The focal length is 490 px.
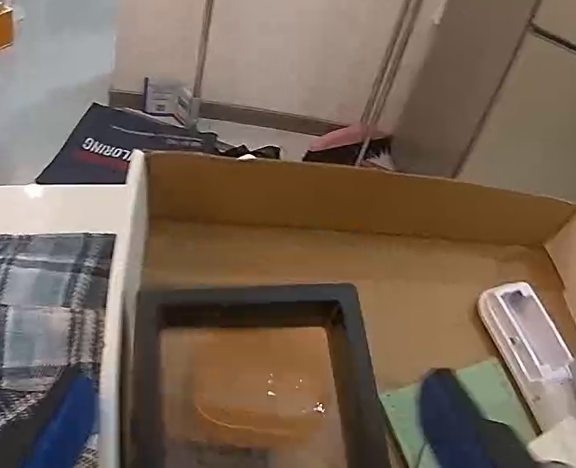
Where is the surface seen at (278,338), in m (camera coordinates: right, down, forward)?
(-0.003, 0.034, 0.160)

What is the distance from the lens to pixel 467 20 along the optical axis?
3.884ft

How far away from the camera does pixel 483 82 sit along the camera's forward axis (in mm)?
1095

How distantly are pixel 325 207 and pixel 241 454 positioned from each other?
12.0 cm

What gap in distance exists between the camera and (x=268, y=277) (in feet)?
0.68

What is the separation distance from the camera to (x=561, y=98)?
1.00 metres

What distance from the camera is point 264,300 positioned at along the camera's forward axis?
157 millimetres

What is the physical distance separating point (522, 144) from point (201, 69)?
0.93 metres

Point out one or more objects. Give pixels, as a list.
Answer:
- clear window (250, 299)

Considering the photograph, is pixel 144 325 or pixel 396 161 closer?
pixel 144 325

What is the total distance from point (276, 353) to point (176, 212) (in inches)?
3.32

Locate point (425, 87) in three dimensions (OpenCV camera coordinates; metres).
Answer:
(0.431, -0.453, 1.437)

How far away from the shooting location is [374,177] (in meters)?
0.21

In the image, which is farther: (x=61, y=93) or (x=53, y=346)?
(x=61, y=93)

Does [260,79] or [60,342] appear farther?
[260,79]

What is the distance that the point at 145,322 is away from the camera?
0.14 metres

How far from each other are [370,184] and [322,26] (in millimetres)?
1283

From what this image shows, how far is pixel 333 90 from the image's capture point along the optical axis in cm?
151.4
